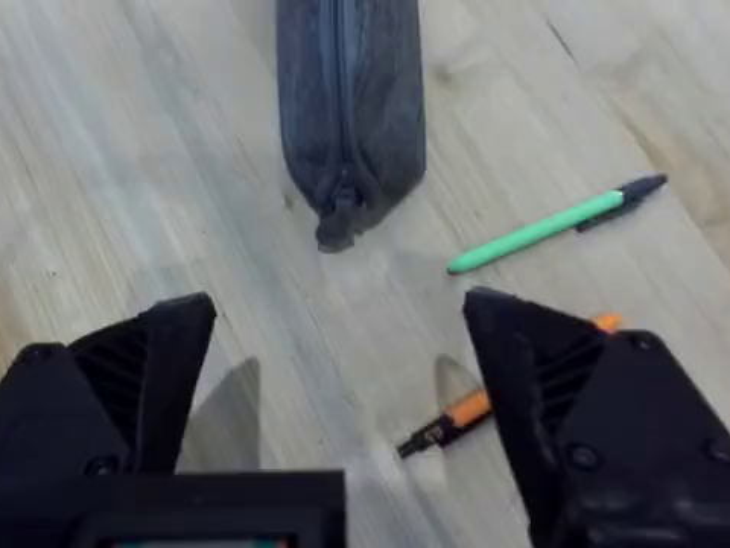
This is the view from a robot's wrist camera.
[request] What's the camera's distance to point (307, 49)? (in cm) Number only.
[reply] 26.4
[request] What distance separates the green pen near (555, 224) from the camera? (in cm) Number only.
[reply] 33.0
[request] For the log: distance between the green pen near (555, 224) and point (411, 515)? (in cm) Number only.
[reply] 18.1
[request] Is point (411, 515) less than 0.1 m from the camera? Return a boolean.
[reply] False
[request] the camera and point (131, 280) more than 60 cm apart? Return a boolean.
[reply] False
